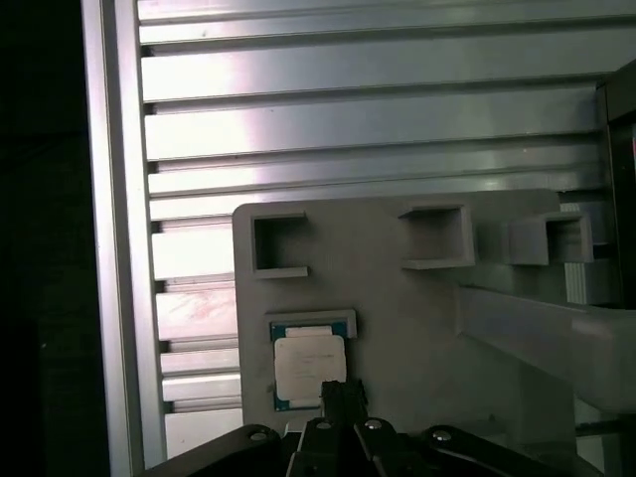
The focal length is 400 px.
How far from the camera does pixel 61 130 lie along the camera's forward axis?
42.41 inches

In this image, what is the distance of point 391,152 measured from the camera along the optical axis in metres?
0.266

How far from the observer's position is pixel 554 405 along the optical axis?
0.846 feet

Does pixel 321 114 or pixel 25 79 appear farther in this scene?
pixel 25 79

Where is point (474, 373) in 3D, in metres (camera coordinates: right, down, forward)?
(0.103, 0.085, 0.256)

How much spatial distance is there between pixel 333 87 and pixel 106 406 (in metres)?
0.261

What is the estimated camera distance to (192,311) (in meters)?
0.260

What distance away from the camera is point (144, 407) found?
0.257m

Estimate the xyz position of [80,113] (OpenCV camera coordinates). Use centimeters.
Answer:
(-65.3, -36.0, 107.9)

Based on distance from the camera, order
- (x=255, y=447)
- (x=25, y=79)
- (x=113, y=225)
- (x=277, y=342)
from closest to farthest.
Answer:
(x=255, y=447)
(x=277, y=342)
(x=113, y=225)
(x=25, y=79)

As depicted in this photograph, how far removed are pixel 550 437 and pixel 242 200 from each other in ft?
0.843

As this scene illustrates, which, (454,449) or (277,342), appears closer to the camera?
(454,449)

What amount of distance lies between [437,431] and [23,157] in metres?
1.325

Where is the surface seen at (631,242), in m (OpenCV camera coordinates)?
(0.201, -0.001, 0.249)

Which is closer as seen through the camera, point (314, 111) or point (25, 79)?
point (314, 111)

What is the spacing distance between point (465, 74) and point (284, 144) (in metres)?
0.133

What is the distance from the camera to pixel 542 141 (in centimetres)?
26.8

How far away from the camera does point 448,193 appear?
0.260m

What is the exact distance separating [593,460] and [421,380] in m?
0.132

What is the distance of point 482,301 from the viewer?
22.0 cm

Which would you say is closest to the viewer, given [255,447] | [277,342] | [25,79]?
[255,447]

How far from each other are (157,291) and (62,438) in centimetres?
113.1

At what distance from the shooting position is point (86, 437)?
107.7 cm
